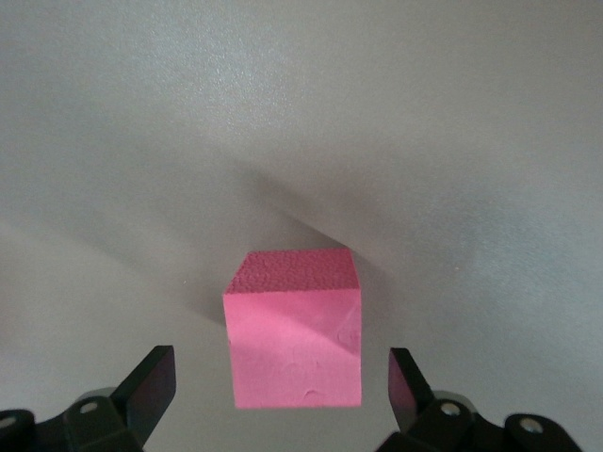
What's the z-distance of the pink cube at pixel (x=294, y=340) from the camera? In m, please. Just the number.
0.161
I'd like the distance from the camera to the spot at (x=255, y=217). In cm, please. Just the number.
20.8
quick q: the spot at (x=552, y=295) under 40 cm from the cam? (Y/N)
Y.
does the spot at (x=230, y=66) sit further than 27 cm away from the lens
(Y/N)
N.
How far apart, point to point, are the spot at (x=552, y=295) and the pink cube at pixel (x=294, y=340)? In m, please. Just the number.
0.161
